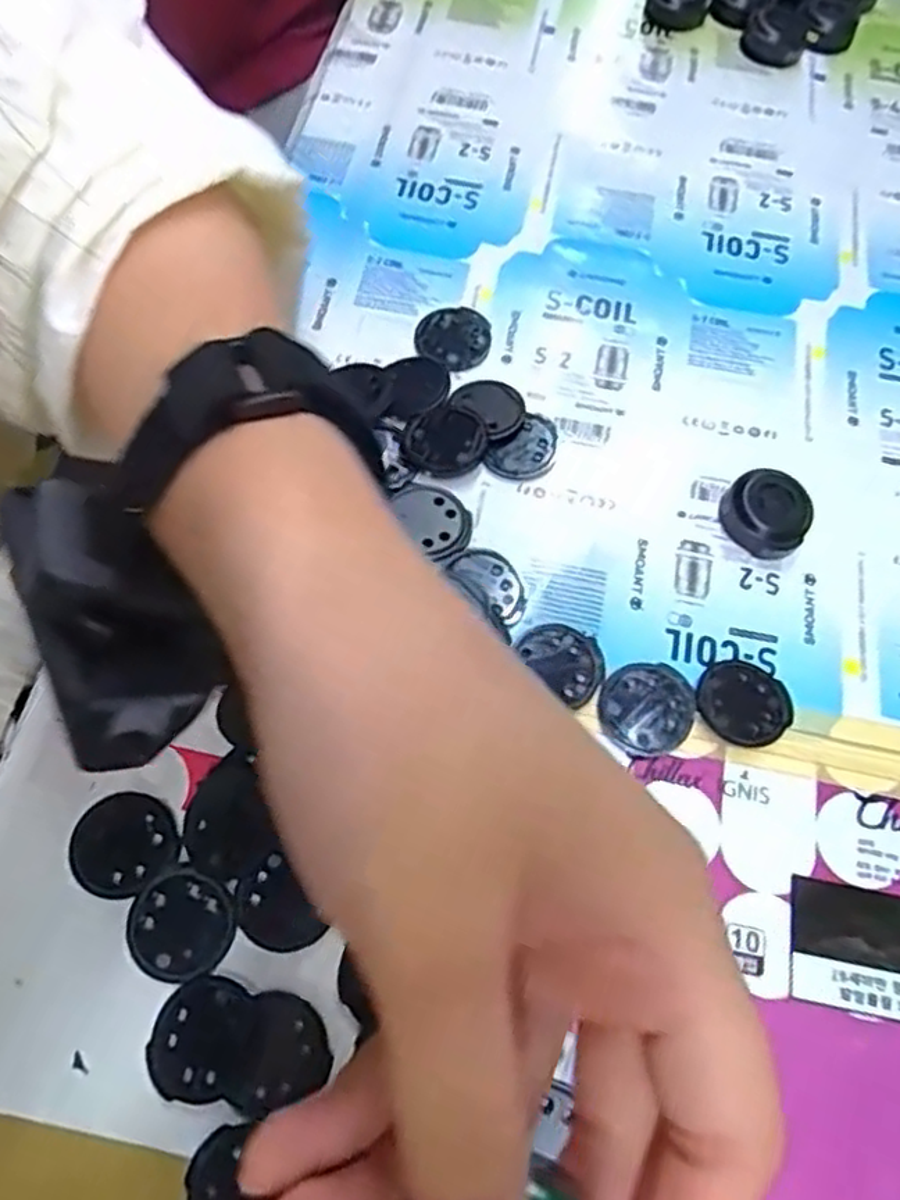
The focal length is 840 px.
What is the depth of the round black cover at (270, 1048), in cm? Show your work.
Endpoints: (264, 992), (264, 1118)
True span ≈ 3.3 cm
Span in pixels = 1118 - 992 = 126 px
Depth = focal length * true span / span in pixels = 840 * 3.3 / 126 = 22.0 cm
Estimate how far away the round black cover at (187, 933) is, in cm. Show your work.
Endpoints: (181, 867), (181, 983)
True span ≈ 3.3 cm
Span in pixels = 983 - 867 = 116 px
Depth = focal length * true span / span in pixels = 840 * 3.3 / 116 = 23.9 cm
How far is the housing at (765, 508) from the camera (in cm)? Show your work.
Endpoints: (717, 514), (814, 514)
True span ≈ 3.4 cm
Span in pixels = 814 - 717 = 97 px
Depth = focal length * true span / span in pixels = 840 * 3.4 / 97 = 29.4 cm
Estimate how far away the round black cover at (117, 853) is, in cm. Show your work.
Endpoints: (68, 845), (180, 845)
True span ≈ 3.2 cm
Span in pixels = 180 - 68 = 112 px
Depth = focal length * true span / span in pixels = 840 * 3.2 / 112 = 24.0 cm
